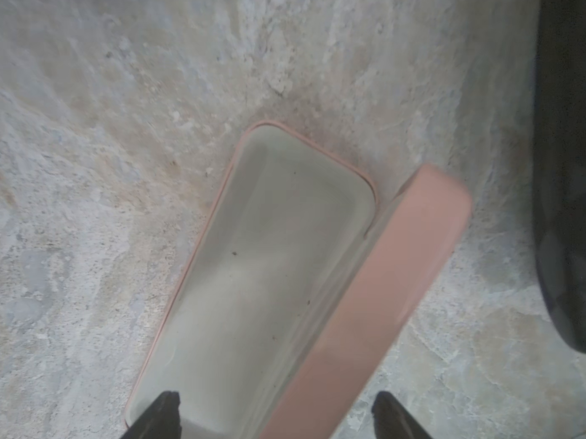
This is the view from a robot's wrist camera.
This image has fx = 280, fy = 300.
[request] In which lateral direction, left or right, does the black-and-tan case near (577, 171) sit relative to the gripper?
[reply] right
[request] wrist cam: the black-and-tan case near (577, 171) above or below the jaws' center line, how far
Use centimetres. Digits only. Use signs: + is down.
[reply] -6.5
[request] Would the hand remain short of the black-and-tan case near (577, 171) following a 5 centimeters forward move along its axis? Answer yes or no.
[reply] No.
